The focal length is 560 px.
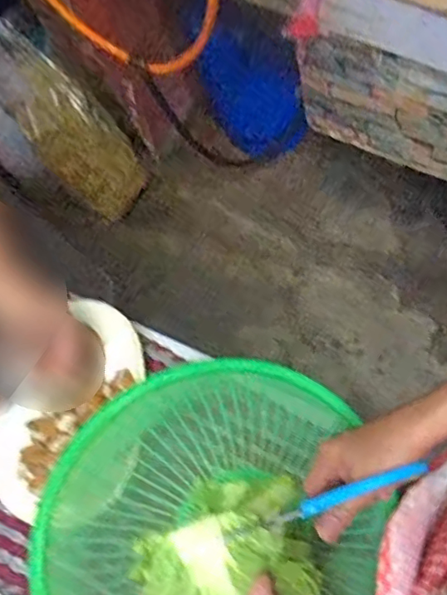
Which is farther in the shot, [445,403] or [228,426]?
[228,426]

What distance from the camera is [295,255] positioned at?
5.308 feet

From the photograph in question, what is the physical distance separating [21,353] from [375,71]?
2.284 feet

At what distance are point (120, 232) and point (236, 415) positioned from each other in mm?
975

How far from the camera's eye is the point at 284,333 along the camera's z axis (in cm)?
147.8

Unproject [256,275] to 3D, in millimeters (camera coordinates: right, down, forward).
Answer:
(99, -43, 1503)

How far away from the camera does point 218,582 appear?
1.247 ft

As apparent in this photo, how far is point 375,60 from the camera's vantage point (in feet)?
3.058

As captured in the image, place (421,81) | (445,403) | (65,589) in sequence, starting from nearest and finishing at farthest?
1. (445,403)
2. (65,589)
3. (421,81)

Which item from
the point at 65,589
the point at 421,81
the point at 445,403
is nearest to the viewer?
the point at 445,403

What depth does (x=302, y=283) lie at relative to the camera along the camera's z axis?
1.514 metres

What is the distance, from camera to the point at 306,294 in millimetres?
1498

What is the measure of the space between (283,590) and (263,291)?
112.0cm

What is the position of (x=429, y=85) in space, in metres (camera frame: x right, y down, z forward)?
(0.333, -0.330, 0.905)

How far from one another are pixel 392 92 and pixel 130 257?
2.611 feet

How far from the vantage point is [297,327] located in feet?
4.822

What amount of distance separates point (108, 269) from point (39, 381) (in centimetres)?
86.8

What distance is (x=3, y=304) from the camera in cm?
65.0

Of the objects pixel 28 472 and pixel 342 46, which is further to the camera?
pixel 342 46

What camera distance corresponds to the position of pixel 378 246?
1.558 metres

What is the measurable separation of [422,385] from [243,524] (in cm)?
110.3

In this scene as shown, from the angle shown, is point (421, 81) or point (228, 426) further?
point (421, 81)

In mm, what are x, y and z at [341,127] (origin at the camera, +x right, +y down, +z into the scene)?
(240, -320, 1135)
